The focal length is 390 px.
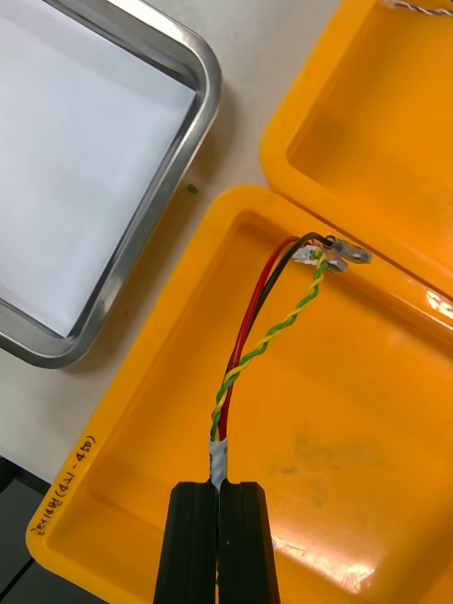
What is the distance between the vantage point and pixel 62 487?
0.266 metres

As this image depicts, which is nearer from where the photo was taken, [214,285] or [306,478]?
[214,285]

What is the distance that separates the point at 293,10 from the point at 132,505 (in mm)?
406

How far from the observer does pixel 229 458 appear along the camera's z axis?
1.072 ft

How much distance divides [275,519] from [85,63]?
1.283 feet

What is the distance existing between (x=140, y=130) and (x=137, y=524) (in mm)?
323

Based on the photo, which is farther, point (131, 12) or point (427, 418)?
point (427, 418)

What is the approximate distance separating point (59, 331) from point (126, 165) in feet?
0.464

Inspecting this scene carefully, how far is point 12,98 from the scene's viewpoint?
0.285 m

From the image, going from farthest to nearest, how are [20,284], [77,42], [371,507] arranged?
[371,507] → [20,284] → [77,42]

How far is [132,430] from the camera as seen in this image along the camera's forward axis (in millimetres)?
326

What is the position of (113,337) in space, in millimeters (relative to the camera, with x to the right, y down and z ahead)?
(-91, 29, 316)

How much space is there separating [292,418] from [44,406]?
0.209 m

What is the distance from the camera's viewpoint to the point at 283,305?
0.304 meters

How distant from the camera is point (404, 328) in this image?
302 mm

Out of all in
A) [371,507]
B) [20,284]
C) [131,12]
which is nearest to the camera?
[131,12]

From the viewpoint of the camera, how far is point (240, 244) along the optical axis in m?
0.297

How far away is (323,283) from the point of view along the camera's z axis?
0.983 ft

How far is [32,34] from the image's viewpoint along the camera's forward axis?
0.277 meters

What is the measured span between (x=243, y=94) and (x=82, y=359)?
0.787 feet

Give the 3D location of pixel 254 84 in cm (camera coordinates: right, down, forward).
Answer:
(2.0, -15.6, 28.0)

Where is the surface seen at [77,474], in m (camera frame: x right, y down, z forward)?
(-0.102, 0.117, 0.264)

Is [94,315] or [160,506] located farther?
[160,506]
